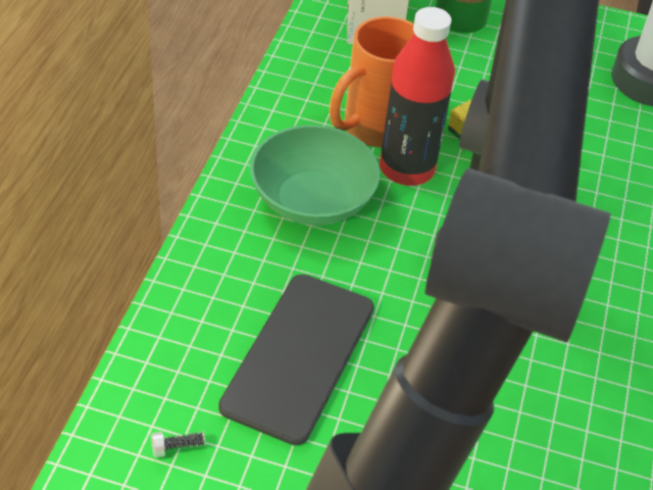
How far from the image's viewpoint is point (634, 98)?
117.0 cm

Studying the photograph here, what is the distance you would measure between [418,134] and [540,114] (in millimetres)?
540

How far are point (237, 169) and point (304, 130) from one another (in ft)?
0.245

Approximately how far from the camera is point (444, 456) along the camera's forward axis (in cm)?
48.9

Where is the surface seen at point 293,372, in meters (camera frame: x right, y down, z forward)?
(-0.027, 0.103, 0.908)

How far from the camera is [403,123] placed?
3.331 feet

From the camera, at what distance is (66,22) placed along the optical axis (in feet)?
4.119

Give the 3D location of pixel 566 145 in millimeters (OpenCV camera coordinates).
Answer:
(102, -42, 478)

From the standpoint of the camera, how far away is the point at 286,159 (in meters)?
1.060

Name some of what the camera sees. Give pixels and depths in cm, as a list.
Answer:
- bottle (418, 101): 99.2 cm
- bolt (174, 442): 85.2 cm
- phone (297, 359): 91.6 cm
- bowl (314, 174): 106.6 cm

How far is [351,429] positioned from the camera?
0.886m

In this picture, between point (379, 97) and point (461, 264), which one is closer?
point (461, 264)

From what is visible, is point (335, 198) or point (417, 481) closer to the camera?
point (417, 481)

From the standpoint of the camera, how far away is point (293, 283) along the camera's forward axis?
0.970 meters

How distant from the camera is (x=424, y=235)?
3.376ft

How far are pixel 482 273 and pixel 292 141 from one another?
0.633m

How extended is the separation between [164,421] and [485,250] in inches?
19.50

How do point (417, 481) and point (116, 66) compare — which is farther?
point (116, 66)
